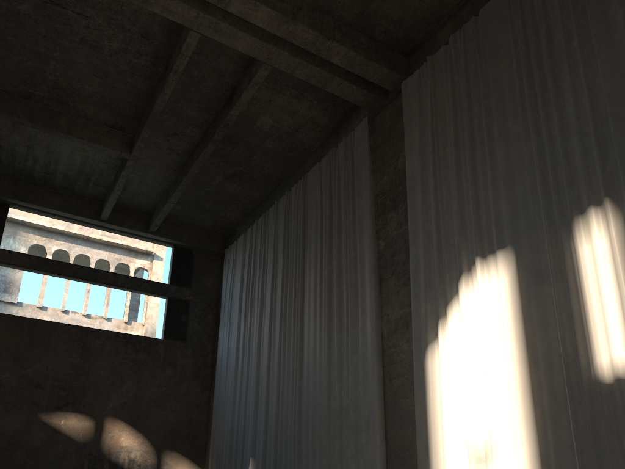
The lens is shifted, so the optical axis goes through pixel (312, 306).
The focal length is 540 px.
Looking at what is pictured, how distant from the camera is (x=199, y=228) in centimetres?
1737

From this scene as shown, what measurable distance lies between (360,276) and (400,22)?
184 inches

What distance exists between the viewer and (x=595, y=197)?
6.30m

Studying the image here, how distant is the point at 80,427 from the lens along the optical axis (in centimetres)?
1431

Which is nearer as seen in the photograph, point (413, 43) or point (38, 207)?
point (413, 43)

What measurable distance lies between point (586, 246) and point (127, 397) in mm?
12660

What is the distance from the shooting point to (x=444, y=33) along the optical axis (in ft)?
31.8

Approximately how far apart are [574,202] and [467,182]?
6.61ft

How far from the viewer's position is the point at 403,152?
1011cm

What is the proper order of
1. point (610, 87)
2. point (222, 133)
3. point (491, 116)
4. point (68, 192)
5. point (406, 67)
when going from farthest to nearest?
point (68, 192) > point (222, 133) > point (406, 67) > point (491, 116) > point (610, 87)

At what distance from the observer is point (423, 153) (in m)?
9.30

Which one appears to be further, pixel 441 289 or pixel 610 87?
pixel 441 289

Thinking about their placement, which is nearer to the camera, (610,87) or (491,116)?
(610,87)

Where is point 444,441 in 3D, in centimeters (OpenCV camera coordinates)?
(185, 187, 750)

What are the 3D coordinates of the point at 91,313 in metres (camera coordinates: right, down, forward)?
(-16.89, 0.50, 41.06)

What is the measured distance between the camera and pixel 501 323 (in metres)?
7.15

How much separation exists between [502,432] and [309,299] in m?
5.84

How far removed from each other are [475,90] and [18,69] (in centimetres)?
911

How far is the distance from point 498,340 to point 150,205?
12.1 metres

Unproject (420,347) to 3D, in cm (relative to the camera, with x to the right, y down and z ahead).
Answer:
(169, 64, 842)

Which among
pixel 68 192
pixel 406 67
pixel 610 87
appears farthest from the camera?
pixel 68 192

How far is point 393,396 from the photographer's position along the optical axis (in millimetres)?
8993

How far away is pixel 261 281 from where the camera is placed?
1420 cm
